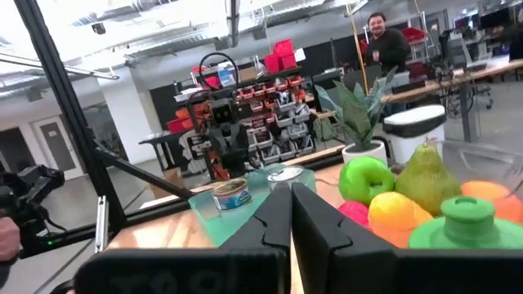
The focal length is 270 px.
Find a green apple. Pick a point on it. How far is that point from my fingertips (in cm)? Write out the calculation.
Where the fingertips would meet: at (288, 194), depth ≈ 10.9 cm
Green apple: at (367, 179), depth ≈ 37.2 cm
Forward = object depth − fingertip depth = 37.2 − 10.9 = 26.3 cm
Right of the fingertips ≈ 13.6 cm
Down from the fingertips ≈ 2.4 cm
Straight-line distance = √(forward² + right² + down²) = √(26.3² + 13.6² + 2.4²) = 29.7 cm
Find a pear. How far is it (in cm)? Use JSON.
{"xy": [425, 185], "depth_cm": 31.6}
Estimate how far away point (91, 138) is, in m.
0.703
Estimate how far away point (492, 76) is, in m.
2.203
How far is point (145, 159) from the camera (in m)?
4.911
